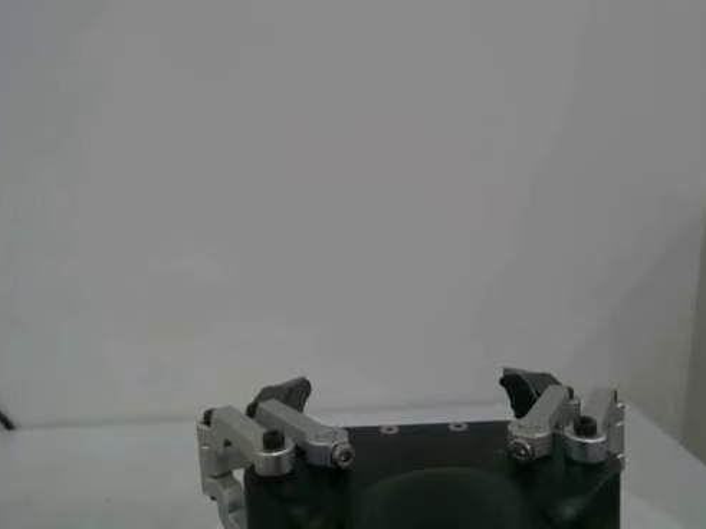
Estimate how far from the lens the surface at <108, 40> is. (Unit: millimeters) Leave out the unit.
511

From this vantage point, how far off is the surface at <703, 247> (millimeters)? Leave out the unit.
494

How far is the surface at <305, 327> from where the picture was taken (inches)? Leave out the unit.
21.5

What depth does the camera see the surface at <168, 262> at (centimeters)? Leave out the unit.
54.5

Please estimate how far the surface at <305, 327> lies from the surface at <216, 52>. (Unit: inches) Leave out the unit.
12.1

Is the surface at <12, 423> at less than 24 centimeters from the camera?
No.

